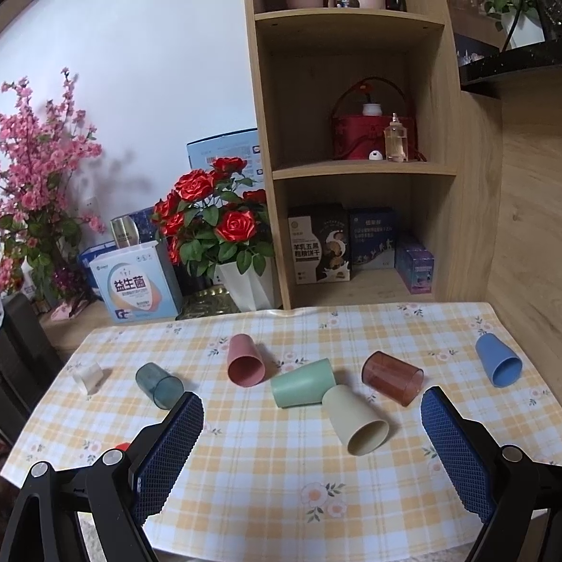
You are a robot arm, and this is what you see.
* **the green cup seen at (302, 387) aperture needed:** 6.3 cm
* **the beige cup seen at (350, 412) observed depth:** 40.4 cm
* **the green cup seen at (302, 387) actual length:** 10.5 cm
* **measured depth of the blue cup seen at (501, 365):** 48.4 cm
